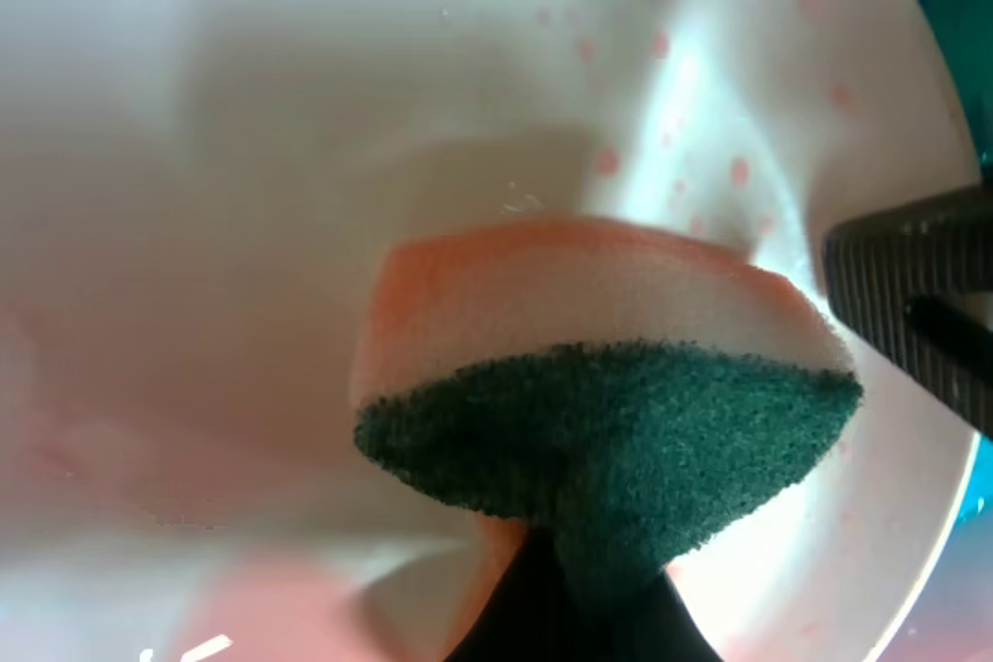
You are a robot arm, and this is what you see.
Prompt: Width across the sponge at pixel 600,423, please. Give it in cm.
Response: That'd be about 5.5 cm.

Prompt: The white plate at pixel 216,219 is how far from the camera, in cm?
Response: About 7.0 cm from the camera.

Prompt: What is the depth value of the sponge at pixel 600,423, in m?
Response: About 0.063 m from the camera.

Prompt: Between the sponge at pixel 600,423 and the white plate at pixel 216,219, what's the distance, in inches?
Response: Roughly 2.0 in in a straight line.

